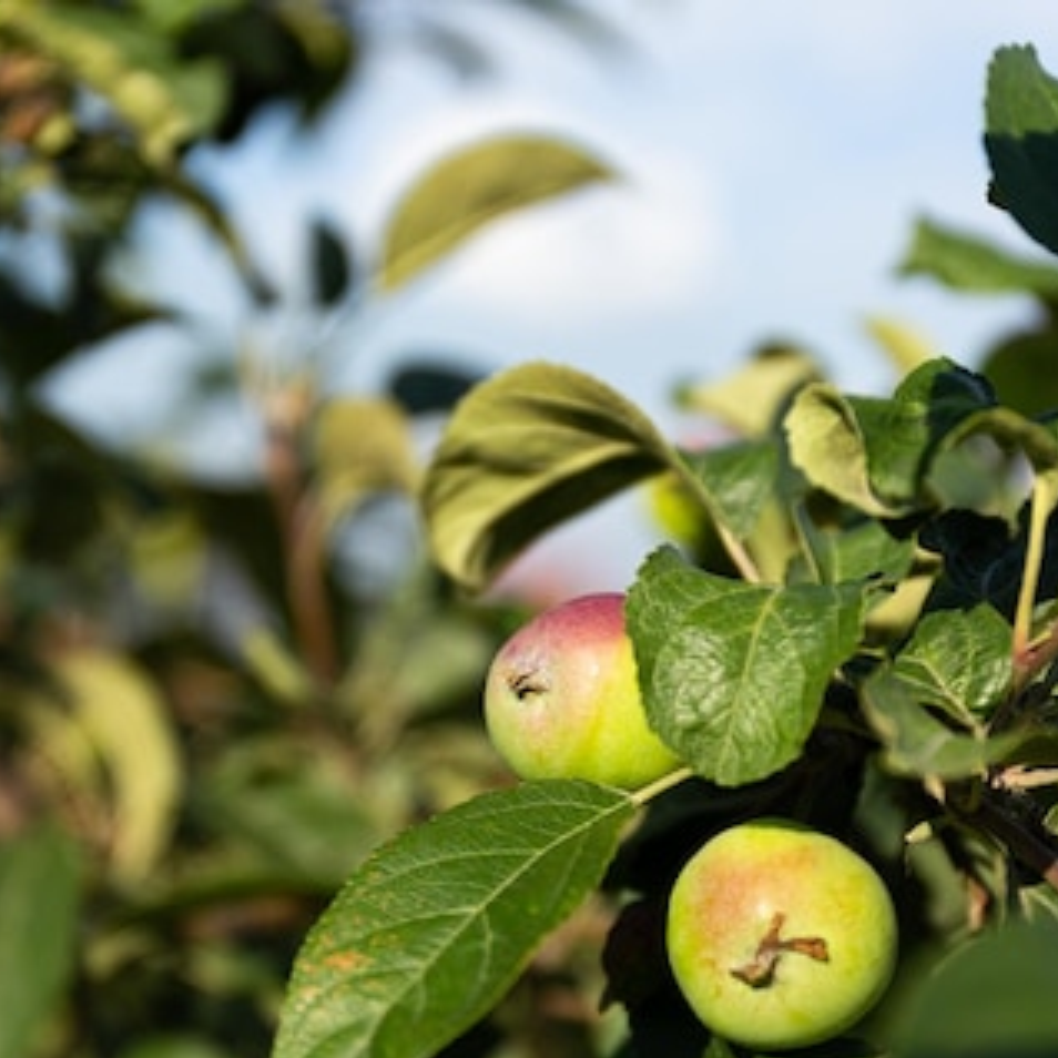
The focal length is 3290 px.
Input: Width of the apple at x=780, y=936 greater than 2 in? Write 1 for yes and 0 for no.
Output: 0
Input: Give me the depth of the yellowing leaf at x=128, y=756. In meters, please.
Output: 1.069 m.
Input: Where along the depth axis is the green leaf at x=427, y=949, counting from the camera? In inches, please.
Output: 22.3 in.
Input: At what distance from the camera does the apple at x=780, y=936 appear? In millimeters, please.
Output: 566 mm.
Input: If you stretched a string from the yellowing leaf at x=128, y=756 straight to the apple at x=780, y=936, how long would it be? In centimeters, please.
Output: 53.5 cm.
